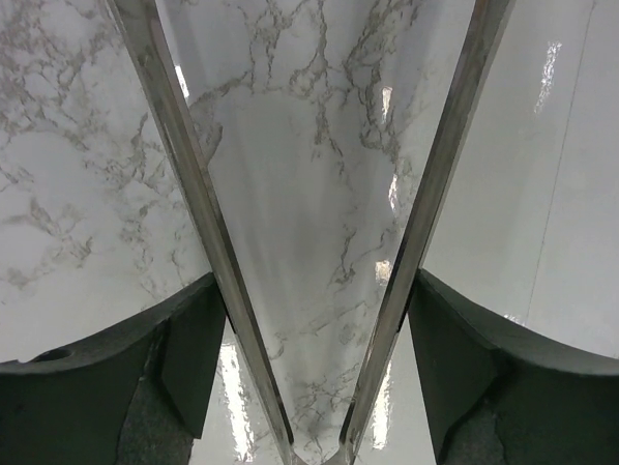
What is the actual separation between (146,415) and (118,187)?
0.286ft

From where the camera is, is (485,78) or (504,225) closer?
(485,78)

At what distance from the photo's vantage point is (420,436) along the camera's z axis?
0.205 meters

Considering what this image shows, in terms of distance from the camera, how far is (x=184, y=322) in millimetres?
105

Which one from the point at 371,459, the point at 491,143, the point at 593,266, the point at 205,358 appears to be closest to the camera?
the point at 205,358

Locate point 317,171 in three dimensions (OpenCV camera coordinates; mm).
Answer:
(3, -22, 145)

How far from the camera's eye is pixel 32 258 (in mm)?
152

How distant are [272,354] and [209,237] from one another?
6.1cm

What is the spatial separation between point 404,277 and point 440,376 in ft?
0.169

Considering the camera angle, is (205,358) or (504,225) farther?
(504,225)

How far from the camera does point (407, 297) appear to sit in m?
0.155

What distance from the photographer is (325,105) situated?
0.445 feet

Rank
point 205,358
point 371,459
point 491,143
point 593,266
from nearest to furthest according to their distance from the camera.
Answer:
point 205,358 < point 491,143 < point 593,266 < point 371,459

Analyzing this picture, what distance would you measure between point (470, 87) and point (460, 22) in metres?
0.021

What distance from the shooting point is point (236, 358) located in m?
0.177

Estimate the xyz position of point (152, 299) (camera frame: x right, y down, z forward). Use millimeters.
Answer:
(-62, 27, 163)

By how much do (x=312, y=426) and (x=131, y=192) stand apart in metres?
0.137

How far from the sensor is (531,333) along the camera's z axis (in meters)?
0.090

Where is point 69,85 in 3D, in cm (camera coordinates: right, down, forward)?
(-7.6, -4.7, 12.9)

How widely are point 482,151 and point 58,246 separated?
0.524 feet

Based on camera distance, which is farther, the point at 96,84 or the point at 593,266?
the point at 593,266

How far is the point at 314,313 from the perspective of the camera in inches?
6.69

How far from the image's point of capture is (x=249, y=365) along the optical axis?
0.174m
